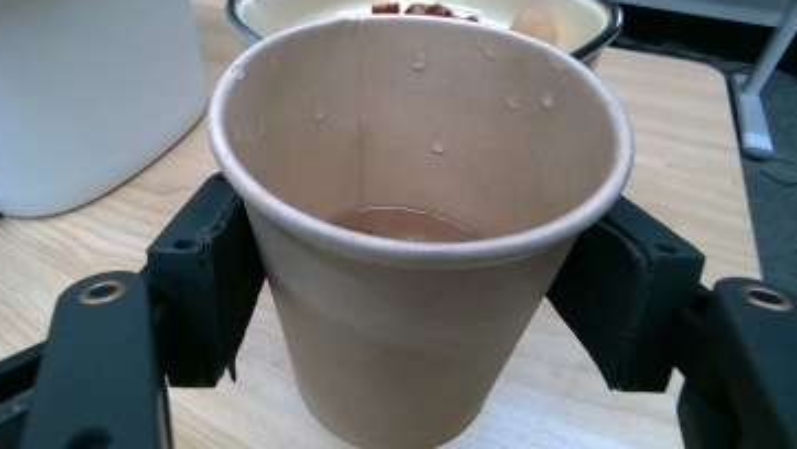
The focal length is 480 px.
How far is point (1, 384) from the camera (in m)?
0.06
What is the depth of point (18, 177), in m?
0.27
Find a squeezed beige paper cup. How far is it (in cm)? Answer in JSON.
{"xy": [426, 113], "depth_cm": 11.9}
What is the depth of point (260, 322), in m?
0.23
